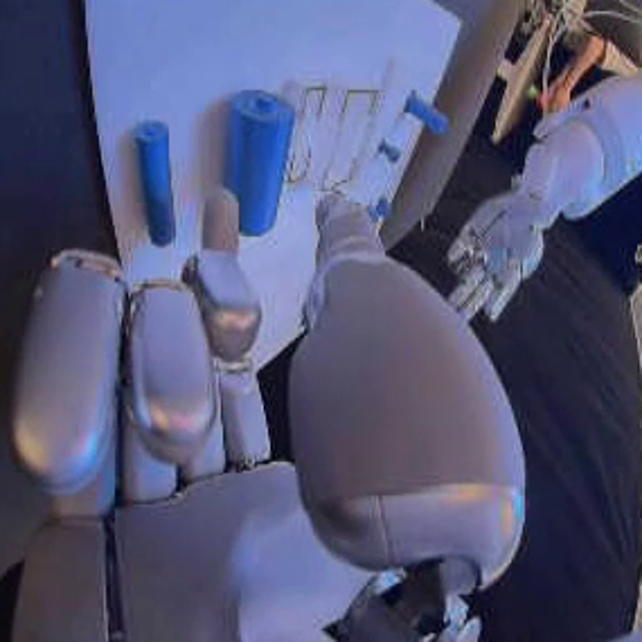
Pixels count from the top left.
- Camera distance of pixel x=357, y=30? Tell me briefly.
- Estimated at 0.166 metres.
- Which is nearer to us in this shot, pixel x=122, y=127 or pixel x=59, y=23? Answer in a sentence.
- Pixel x=59, y=23 is closer.
- Give me the range from the camera to pixel x=487, y=64. Tell me briefly.
- 0.445 metres, roughly.
- For my depth test, please say which of pixel x=93, y=116 and pixel x=321, y=70 is the farther object. Answer in a sentence.
- Pixel x=321, y=70 is farther.
- Estimate how far from the lens pixel x=203, y=46 is. Answer in a sentence.
- It's about 0.102 metres away.
- Using depth, how far is pixel x=122, y=127 from pixel x=321, y=70? Answer in a sentence.
- It comes to 0.125 metres.
